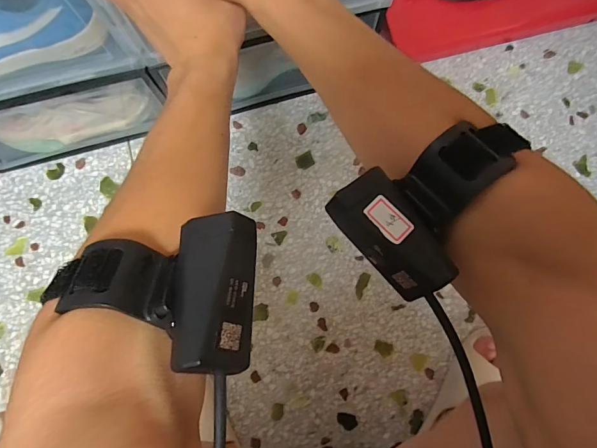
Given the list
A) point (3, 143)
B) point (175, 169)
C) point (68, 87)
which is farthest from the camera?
point (3, 143)

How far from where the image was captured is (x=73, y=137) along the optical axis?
63.7 centimetres

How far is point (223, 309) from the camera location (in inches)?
6.21

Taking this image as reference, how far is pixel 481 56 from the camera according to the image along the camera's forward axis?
0.689m

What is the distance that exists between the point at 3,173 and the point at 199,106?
596 millimetres

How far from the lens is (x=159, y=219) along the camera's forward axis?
201mm

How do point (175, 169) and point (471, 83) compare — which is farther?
point (471, 83)

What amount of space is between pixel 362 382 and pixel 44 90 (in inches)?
24.50

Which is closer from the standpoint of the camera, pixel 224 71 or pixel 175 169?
pixel 175 169

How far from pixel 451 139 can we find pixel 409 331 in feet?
1.602

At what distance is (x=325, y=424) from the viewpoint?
0.586 m

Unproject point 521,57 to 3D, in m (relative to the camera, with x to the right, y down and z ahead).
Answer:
(0.417, -0.311, 0.694)

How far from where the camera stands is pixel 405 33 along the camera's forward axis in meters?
0.731

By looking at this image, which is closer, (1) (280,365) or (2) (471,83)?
(1) (280,365)

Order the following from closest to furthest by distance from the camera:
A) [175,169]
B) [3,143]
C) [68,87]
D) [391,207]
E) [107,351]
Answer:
1. [107,351]
2. [391,207]
3. [175,169]
4. [68,87]
5. [3,143]

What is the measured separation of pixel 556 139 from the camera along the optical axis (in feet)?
2.208

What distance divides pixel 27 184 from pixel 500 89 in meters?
0.865

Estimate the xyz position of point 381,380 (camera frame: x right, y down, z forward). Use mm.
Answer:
(132, 251, 589)

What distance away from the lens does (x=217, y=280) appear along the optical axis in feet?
0.525

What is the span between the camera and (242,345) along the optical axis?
163mm

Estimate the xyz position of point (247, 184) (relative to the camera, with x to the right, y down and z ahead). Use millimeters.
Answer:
(-87, -69, 643)

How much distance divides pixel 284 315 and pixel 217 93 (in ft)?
1.398

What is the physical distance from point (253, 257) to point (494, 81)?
0.697 meters
